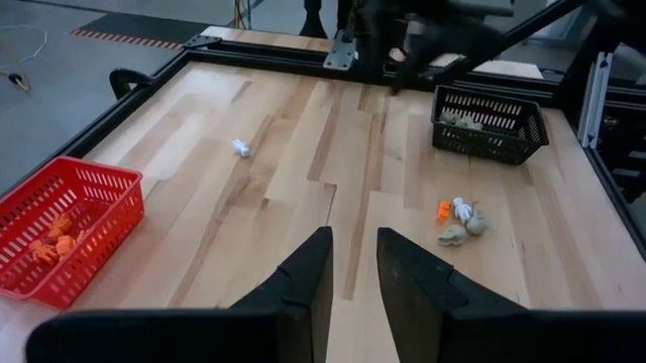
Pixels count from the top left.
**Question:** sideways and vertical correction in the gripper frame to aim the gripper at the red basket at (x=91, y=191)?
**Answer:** Shift 293mm to the left and 85mm down.

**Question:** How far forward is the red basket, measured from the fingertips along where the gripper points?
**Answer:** Something like 265mm.

